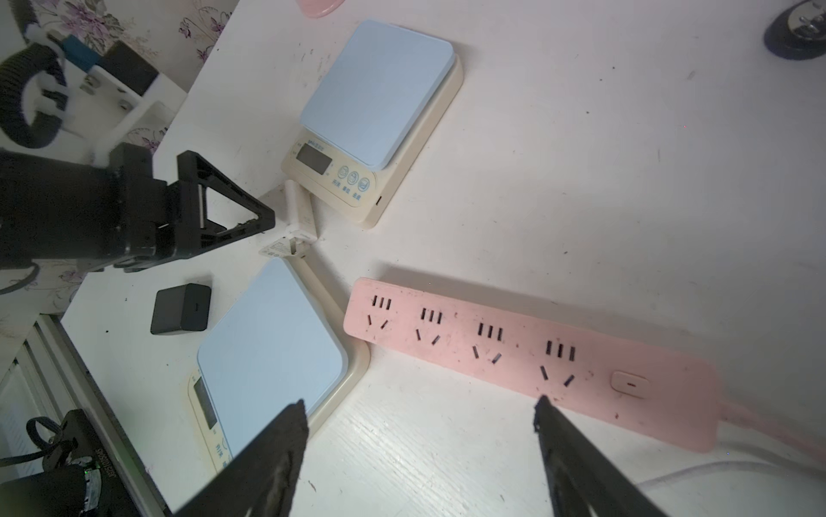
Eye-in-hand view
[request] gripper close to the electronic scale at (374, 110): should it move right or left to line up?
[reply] left
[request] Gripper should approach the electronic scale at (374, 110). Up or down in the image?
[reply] up
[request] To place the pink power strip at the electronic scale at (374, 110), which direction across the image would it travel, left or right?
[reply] left
